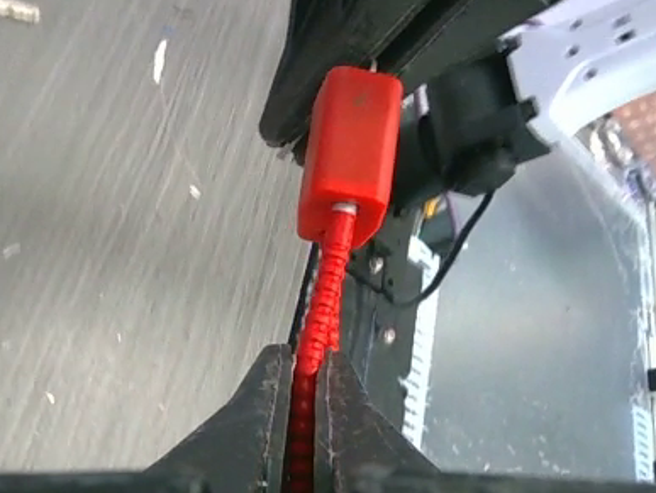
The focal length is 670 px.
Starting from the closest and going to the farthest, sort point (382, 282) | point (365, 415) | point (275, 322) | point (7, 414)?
point (365, 415) < point (7, 414) < point (275, 322) < point (382, 282)

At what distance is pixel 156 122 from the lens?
0.417 metres

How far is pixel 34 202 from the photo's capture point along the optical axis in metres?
0.345

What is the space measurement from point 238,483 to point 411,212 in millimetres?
481

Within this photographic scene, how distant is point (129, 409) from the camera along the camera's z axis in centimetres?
34.3

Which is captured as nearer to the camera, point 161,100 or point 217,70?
point 161,100

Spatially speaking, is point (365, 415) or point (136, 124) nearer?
point (365, 415)

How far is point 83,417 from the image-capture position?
32.5 centimetres

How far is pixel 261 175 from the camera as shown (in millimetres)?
464

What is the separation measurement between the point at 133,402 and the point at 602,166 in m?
0.735

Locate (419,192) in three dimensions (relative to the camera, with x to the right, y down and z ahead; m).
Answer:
(0.069, -0.040, 0.507)

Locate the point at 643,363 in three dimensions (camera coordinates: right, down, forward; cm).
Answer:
(37.3, 13.9, 78.8)

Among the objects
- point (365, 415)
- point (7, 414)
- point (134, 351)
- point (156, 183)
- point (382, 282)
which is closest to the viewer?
point (365, 415)

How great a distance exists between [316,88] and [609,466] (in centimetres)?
62.3

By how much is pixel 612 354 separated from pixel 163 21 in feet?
1.912

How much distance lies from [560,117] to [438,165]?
0.090 meters

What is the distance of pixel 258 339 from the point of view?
1.365ft

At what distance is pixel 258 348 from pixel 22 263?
0.491 feet

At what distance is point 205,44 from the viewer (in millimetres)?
469

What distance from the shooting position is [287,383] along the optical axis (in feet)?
0.385

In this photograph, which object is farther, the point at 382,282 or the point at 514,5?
the point at 382,282

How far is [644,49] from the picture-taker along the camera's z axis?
0.391m

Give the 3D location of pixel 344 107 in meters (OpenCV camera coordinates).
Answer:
(0.003, -0.029, 0.142)
